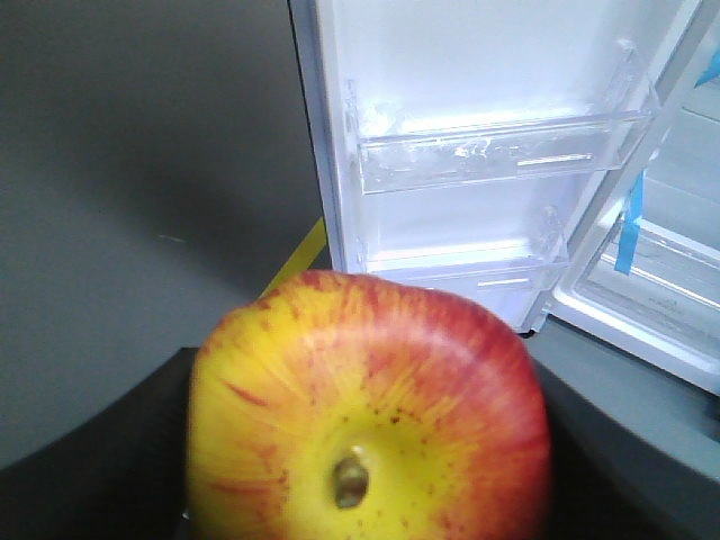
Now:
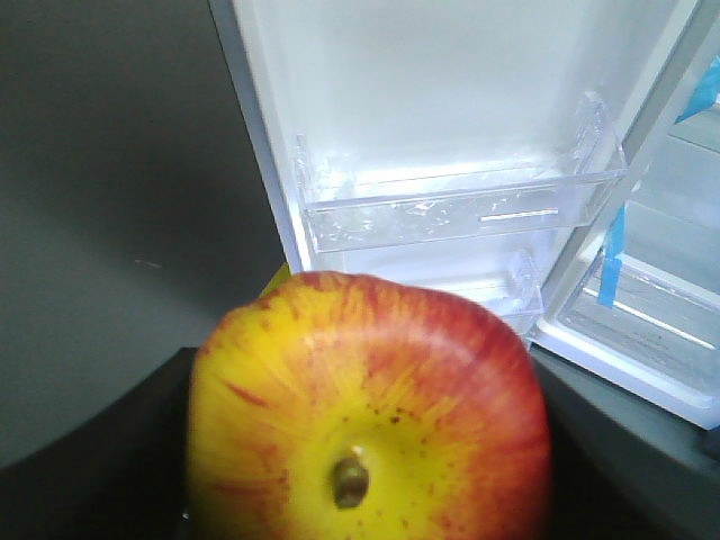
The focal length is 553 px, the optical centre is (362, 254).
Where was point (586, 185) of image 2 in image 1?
[620, 126]
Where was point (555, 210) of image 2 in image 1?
[588, 156]
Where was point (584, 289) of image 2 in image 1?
[602, 256]
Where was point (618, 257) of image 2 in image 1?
[636, 221]
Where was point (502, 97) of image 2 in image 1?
[541, 44]
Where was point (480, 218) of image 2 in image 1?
[517, 163]
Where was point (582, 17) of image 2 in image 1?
out of view
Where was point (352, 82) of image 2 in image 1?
[403, 26]
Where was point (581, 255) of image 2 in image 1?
[601, 221]
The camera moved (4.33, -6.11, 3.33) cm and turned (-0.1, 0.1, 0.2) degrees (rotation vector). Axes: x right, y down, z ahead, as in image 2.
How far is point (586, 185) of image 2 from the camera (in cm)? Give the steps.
Same point in image 1: (620, 126)
Lens distortion: small
With the camera's turn undone = (620, 126) rotated by (0.1, -0.1, -0.2) degrees = (618, 124)
Shift in y = 124 − 185 = -61 px
Pixels from centre = 124 − 254 = -130 px
Depth = (focal length × move down − pixels from centre × move ahead) ÷ shift = (553 × (-6.11) − (-130) × 3.33) ÷ (-61) = (-3378.83 − (-432.9)) ÷ (-61) = -2945.93 ÷ (-61) = 48.3 cm
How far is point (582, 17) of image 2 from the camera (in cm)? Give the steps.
Same point in image 1: out of view, so can't triangulate
Depth by eye ≈ 43.6 cm
